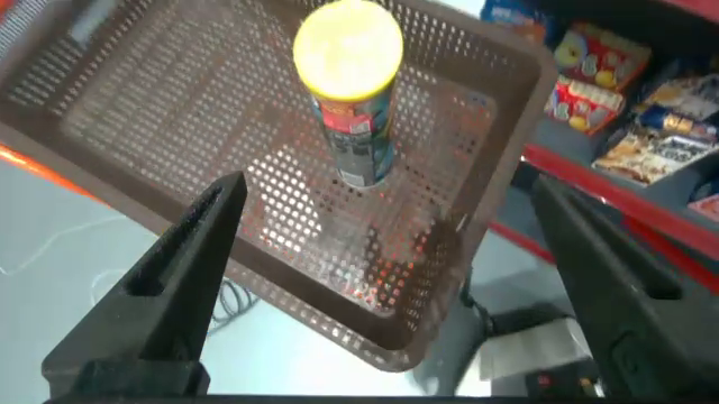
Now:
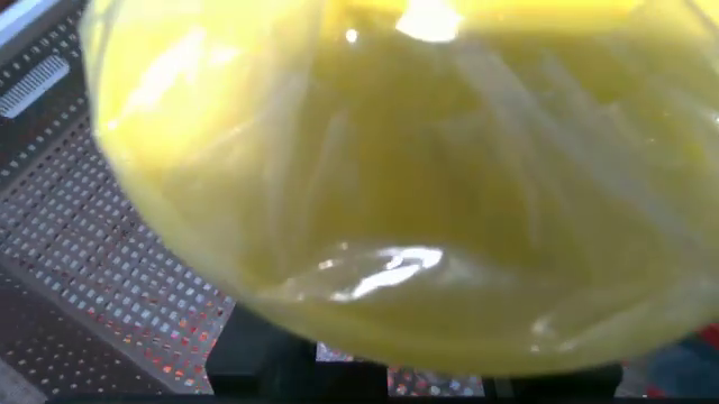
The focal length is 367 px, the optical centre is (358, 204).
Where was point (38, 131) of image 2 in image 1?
[99, 53]
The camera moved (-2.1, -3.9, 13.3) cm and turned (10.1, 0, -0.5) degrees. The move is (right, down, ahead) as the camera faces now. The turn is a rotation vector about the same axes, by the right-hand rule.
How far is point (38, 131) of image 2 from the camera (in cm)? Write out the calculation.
In image 1: (99, 53)
Lens distortion: small
Corrected for the turn = (99, 53) rotated by (-10.1, 0, 0.5) degrees = (114, 122)
Parallax in x = 114 − 38 = 76 px
Pixels from centre = 114 − 358 = -244 px
Depth = (focal length × move right − pixels from centre × move ahead) ÷ parallax = (367 × (-2.1) − (-244) × 13.3) ÷ 76 = (-770.7 − (-3245.2)) ÷ 76 = 2474.5 ÷ 76 = 32.6 cm
